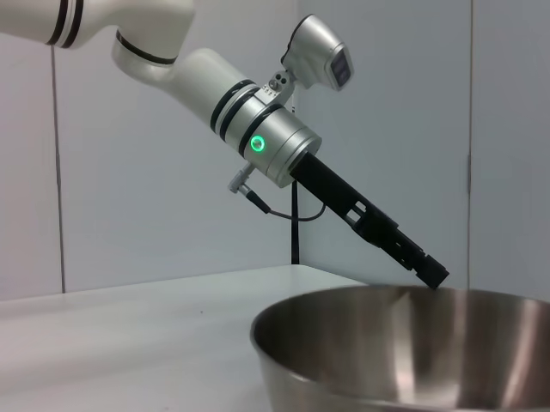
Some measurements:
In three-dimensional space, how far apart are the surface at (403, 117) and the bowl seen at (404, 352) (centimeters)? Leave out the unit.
44.0
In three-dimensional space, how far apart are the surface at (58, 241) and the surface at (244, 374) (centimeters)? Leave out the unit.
45.2
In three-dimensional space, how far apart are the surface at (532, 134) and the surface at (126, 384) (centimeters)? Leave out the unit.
49.8
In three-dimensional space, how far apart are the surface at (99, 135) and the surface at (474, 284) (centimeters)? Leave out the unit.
59.2
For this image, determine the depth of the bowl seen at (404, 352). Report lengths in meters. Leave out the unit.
0.401
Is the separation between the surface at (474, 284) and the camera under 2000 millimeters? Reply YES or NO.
YES
